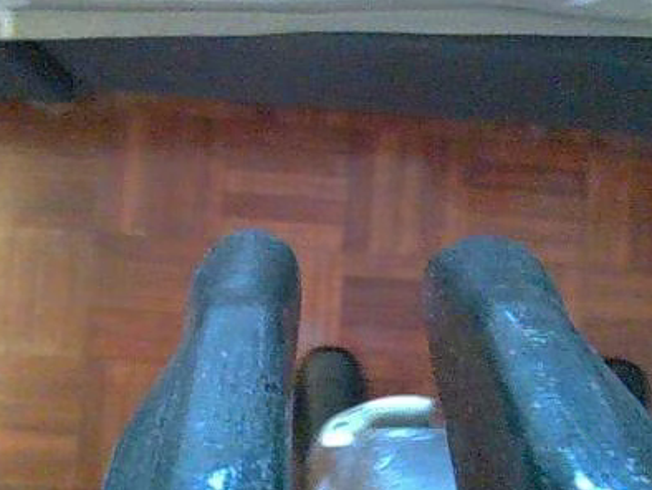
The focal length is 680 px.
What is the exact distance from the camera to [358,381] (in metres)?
0.667

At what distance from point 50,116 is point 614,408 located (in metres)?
0.694

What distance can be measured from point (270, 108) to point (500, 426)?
64.2 centimetres

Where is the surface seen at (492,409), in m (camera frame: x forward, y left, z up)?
(0.070, -0.017, -0.017)

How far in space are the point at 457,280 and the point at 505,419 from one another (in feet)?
0.083

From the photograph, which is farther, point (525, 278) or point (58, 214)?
point (58, 214)

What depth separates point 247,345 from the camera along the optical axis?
0.069 meters

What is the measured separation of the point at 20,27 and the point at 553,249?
0.536 m

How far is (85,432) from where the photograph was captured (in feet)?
2.193

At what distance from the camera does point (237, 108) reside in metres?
0.682

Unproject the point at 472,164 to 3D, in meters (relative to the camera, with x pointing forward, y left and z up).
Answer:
(0.696, -0.151, 0.083)

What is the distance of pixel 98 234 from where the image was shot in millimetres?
674

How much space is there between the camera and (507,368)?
0.224 feet

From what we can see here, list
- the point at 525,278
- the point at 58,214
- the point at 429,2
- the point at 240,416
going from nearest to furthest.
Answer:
the point at 240,416, the point at 525,278, the point at 429,2, the point at 58,214

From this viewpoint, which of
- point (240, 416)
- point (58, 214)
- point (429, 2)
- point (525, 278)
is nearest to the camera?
point (240, 416)

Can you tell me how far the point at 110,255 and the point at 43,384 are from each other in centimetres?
14.6

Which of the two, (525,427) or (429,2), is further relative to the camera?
(429,2)

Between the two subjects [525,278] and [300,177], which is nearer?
[525,278]

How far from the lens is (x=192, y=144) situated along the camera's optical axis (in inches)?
26.76

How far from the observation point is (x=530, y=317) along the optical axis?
74 mm

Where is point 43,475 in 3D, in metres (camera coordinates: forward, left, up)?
(0.665, 0.285, -0.232)

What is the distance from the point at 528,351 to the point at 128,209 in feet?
2.128

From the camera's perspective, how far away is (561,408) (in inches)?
2.45
